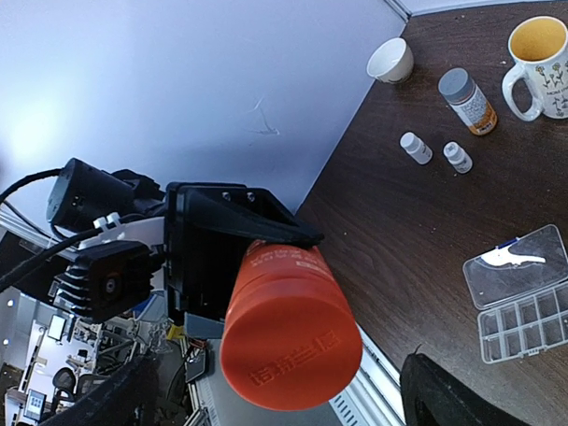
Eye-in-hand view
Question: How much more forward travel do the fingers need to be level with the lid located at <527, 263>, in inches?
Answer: 7.1 in from the fingertips.

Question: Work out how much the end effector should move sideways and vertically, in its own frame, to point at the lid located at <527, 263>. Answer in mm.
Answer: Go 301 mm to the right and 89 mm down.

